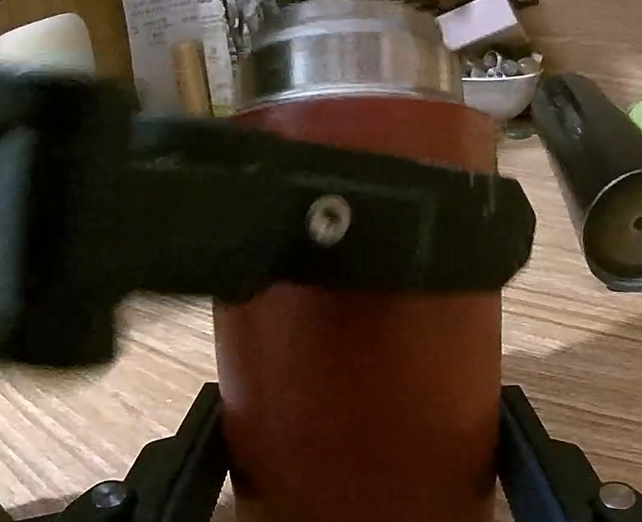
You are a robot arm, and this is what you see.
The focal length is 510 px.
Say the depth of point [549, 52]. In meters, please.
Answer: 0.417
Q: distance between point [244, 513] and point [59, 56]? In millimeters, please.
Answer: 345
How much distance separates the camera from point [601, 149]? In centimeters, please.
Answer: 21.2
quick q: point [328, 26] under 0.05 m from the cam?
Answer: no
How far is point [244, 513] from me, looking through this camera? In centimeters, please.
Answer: 9.9
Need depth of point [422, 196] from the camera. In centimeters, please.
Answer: 6.9
